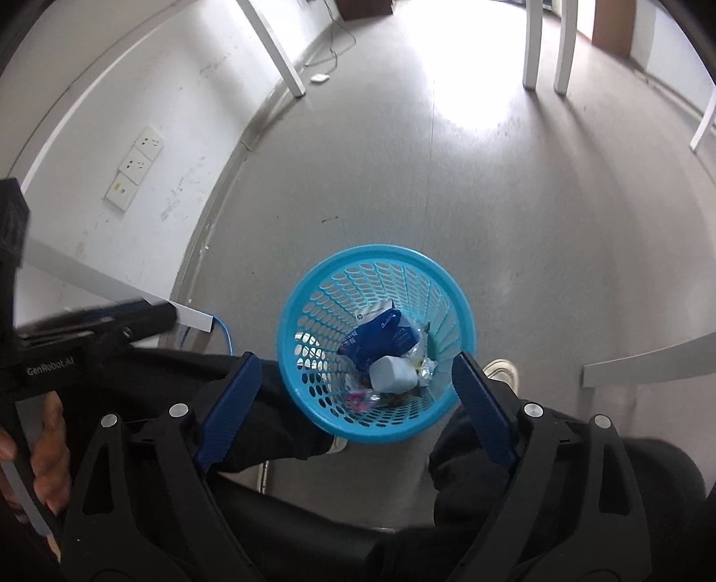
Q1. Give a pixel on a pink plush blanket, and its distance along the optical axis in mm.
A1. Can't see any pink plush blanket

Q2. From the camera, how far is the white table leg at (193,318)?
A2. 657 mm

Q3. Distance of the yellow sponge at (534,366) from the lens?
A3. Not found

Q4. Quick one: depth of the grey floor at (515,202)?
A4. 585 mm

